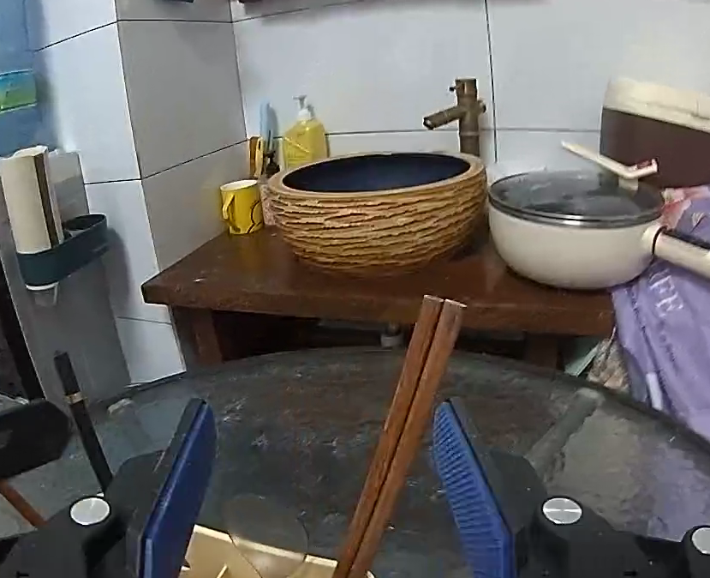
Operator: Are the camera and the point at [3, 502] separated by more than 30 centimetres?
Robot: yes
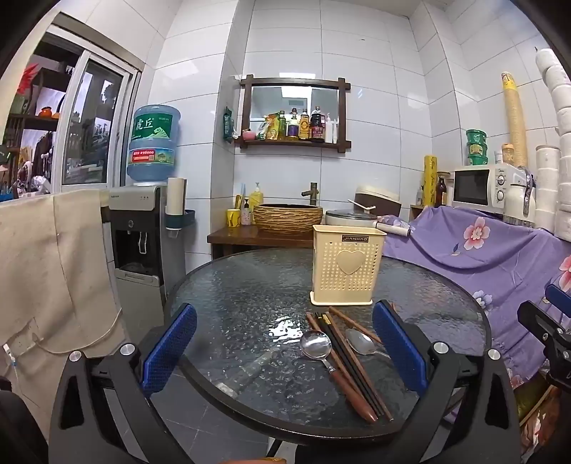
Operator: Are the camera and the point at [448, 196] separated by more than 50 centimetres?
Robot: yes
